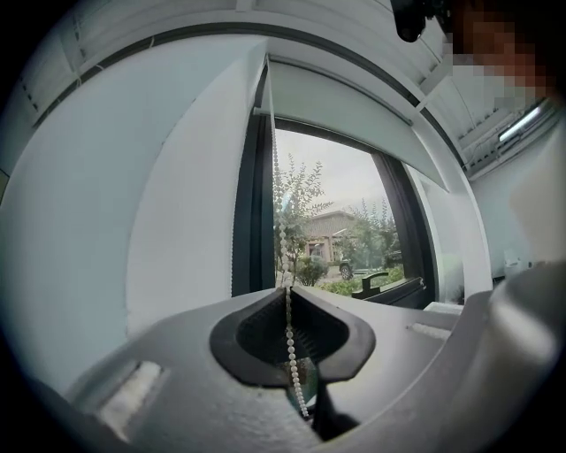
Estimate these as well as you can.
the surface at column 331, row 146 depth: 22.2 inches
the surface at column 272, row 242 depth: 12.0 inches
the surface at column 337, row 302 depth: 2.9 inches
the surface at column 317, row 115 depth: 19.0 inches
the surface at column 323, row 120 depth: 18.9 inches
